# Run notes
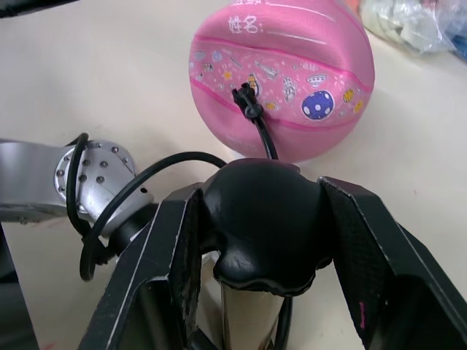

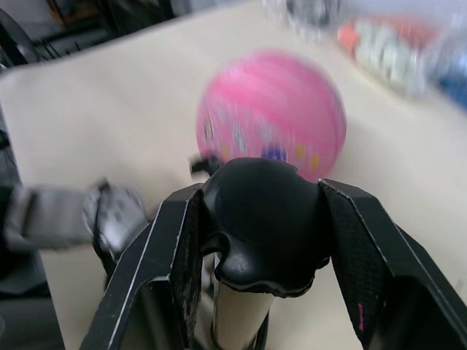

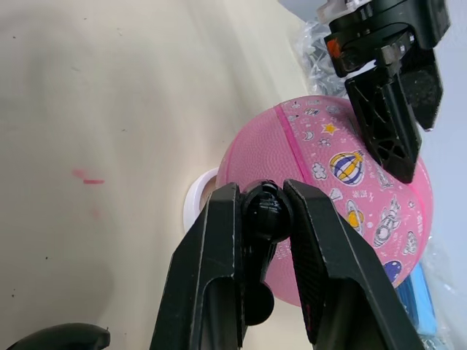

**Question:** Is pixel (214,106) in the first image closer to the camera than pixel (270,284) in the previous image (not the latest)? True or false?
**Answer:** False.

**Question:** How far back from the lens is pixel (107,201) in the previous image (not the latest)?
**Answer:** 277 mm.

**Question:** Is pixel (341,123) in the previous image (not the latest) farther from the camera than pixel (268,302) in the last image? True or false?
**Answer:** True.

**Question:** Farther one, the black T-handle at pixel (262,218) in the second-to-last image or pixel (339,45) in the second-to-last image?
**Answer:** Pixel (339,45) in the second-to-last image.

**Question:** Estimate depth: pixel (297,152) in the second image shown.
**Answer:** 296 mm.

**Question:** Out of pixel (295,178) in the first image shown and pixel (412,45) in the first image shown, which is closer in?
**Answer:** Pixel (295,178) in the first image shown.

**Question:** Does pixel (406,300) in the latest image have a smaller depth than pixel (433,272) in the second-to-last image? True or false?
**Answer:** False.

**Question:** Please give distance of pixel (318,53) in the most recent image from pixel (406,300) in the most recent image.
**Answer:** 549 mm.

